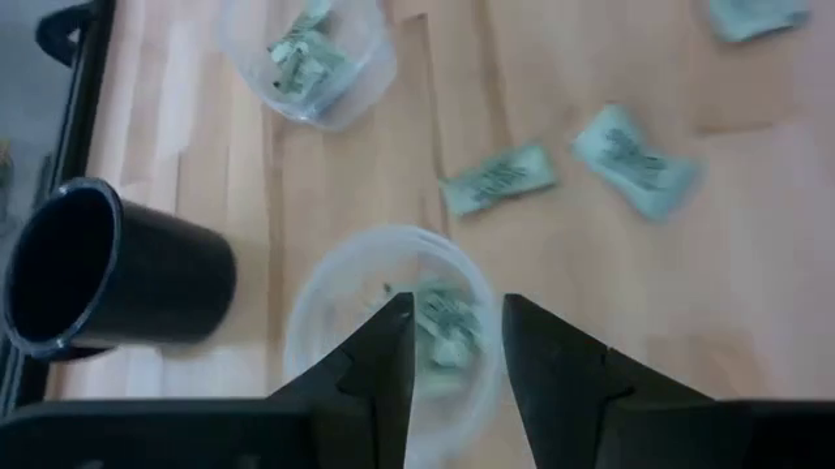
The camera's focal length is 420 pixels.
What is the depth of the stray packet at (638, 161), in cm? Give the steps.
Actual size ≈ 5.9 cm
Endpoints: (593, 122), (682, 200)
Apparent size = sqrt((682 - 593)^2 + (200 - 122)^2) = 118 px
Distance = focal length * actual size / apparent size = 420 * 5.9 / 118 = 21.0 cm
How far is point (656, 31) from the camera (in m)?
0.229
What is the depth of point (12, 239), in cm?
203.6
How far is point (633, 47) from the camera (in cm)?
23.2
